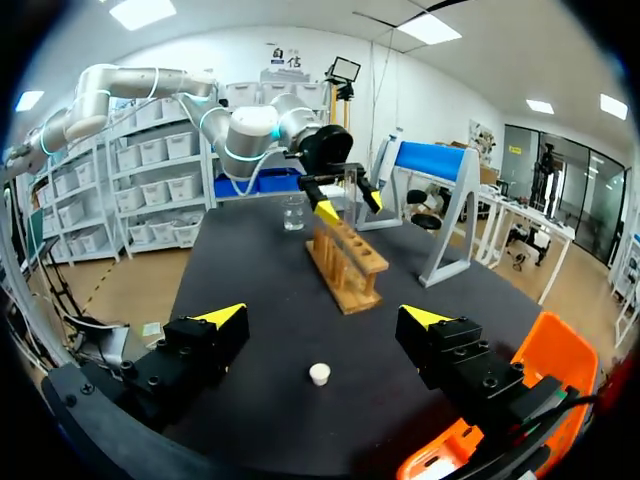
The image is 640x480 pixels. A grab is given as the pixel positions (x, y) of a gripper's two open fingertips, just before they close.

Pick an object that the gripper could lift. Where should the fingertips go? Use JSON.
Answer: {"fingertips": [[302, 377], [337, 379]]}

